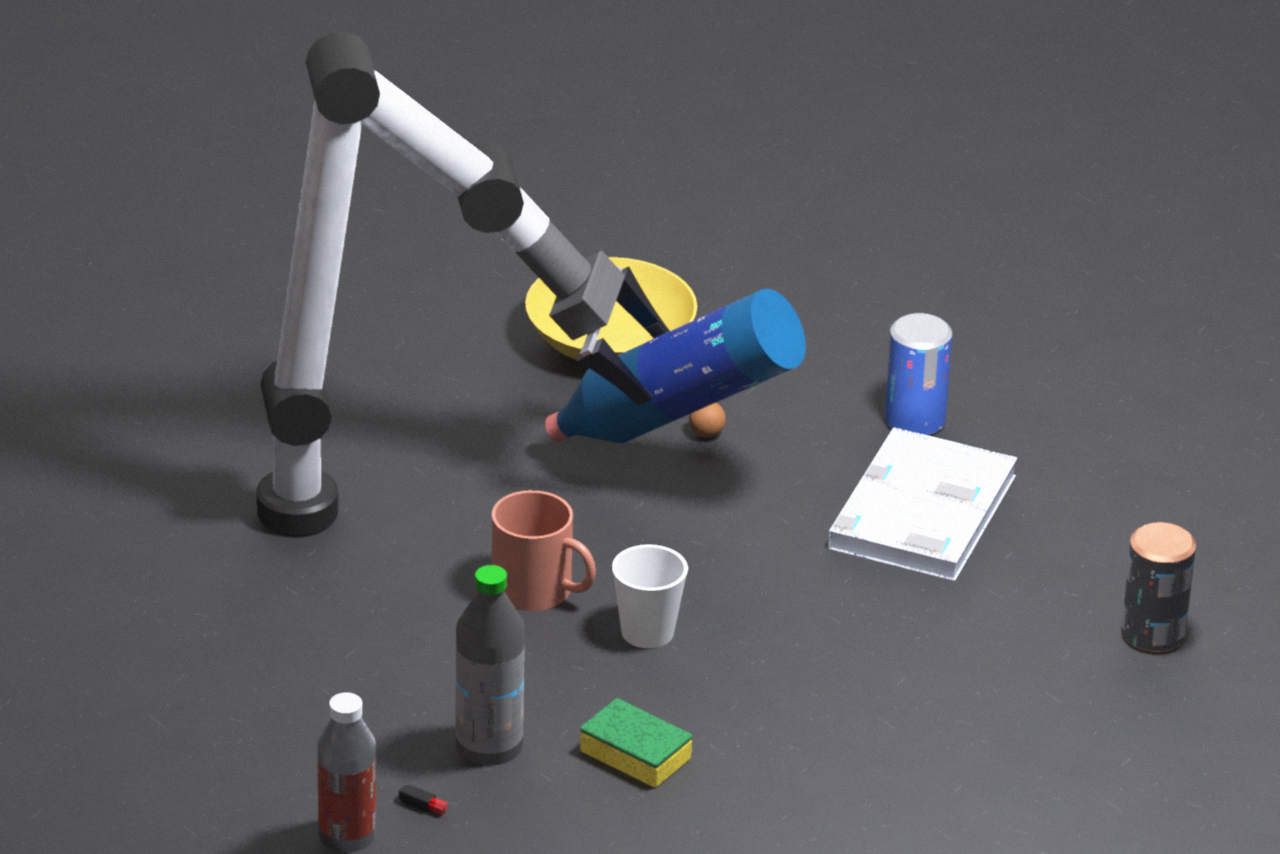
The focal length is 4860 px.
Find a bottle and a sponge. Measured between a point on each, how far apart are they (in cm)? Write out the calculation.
Bottle: pixel (688, 370), depth ≈ 502.6 cm
Sponge: pixel (635, 742), depth ≈ 476.6 cm
Offset across the image ≈ 37.2 cm
Depth offset = 502.6 - 476.6 = 26.0 cm
Total distance = √(offset across the image² + depth offset²) = √(37.2² + 26.0²) = 45.4 cm
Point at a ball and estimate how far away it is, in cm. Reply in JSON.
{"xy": [708, 421], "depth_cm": 522.1}
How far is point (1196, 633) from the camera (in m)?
4.985
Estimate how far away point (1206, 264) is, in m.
5.554
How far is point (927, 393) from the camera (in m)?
5.222
